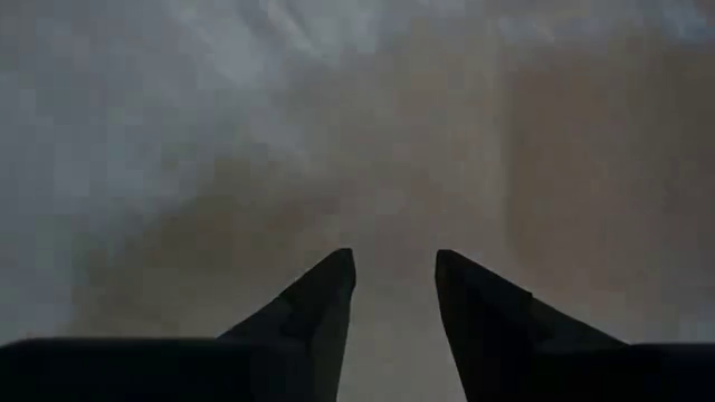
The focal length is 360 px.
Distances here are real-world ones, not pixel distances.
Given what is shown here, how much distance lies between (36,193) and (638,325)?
23.6cm

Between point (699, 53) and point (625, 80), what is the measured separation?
0.157 feet

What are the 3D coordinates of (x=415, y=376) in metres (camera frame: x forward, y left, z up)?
(0.133, -0.021, -0.064)

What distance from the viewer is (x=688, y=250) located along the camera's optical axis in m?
0.173

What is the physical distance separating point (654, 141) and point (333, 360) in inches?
6.88

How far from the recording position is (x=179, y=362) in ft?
0.112

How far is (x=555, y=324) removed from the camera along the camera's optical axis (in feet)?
0.204

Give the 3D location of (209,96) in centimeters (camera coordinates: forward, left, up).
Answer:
(10.7, 4.4, 3.1)

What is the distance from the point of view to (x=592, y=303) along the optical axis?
6.19 inches

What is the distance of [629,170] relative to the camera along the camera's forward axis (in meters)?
0.159

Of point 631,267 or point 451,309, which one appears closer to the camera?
point 451,309

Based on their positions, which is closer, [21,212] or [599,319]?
[21,212]

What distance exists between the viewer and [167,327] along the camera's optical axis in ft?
0.354

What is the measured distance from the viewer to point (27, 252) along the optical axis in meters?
0.096

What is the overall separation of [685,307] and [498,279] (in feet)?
0.530

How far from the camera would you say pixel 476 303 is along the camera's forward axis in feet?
0.254

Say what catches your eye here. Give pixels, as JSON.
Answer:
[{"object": "sheet", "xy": [334, 133]}]

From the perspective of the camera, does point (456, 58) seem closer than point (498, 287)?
No
